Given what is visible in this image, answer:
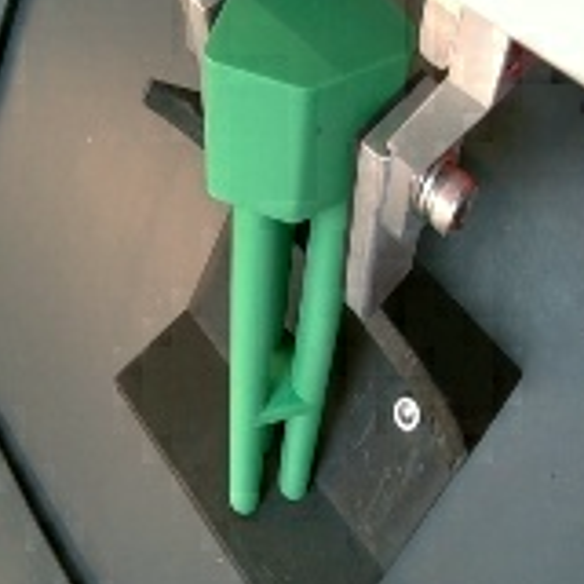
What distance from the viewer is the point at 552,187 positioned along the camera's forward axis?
186 millimetres

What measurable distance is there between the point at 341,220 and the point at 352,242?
11mm

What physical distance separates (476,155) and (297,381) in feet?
0.279

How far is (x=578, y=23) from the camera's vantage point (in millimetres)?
68

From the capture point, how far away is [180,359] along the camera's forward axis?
24.6 cm

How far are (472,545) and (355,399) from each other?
2.27 inches

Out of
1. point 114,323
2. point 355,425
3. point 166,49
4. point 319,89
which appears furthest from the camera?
point 114,323

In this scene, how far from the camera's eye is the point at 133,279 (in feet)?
0.924

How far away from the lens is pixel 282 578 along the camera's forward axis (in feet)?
0.695

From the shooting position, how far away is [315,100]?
0.106 m

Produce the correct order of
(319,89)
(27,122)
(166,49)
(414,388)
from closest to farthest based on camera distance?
(319,89) < (414,388) < (166,49) < (27,122)

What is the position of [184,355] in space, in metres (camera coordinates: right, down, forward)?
(-0.047, 0.021, 0.247)

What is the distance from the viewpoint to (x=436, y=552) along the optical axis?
0.212m

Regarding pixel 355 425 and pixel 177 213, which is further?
pixel 177 213

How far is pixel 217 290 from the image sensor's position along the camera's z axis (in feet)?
0.811

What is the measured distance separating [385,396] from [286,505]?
2.03 inches

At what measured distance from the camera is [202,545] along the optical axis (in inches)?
10.61

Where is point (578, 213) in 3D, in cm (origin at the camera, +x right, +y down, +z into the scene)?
(9.1, -1.9, 18.2)

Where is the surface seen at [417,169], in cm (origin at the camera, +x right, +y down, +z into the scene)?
(2.2, -1.6, 10.3)

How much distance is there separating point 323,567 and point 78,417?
16.3cm

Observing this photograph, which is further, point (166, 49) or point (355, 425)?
point (166, 49)

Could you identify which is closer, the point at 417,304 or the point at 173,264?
the point at 417,304
